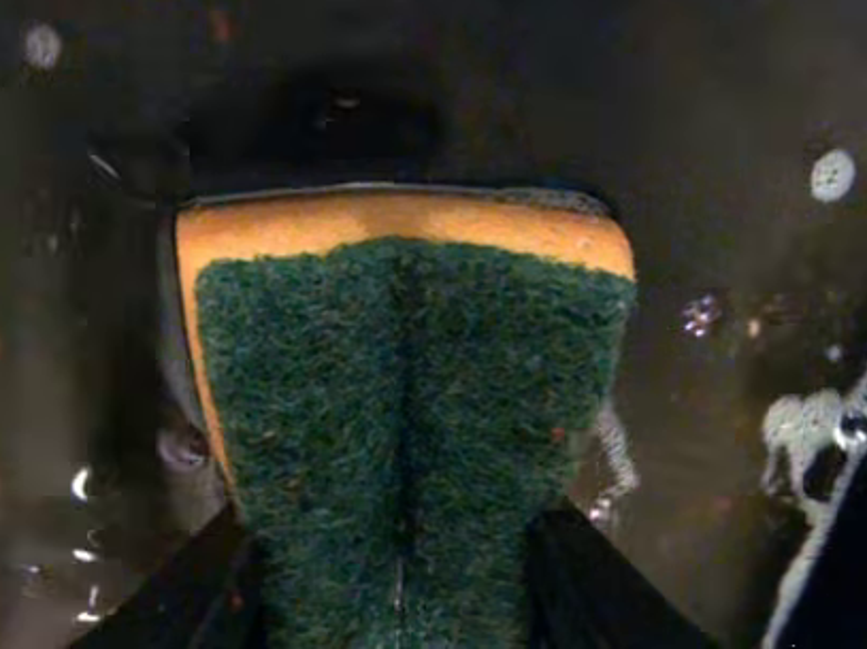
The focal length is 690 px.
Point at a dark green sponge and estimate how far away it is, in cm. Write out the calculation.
Location: (410, 354)
Edges: (224, 442), (571, 442)
Size in pixels = 571 − 224 = 347 px
Actual size ≈ 3.8 cm
Distance from the camera = focal length × actual size / size in pixels = 690 × 3.8 / 347 = 7.6 cm
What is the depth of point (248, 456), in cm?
7.5
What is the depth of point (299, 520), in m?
0.076
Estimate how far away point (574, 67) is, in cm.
9.9
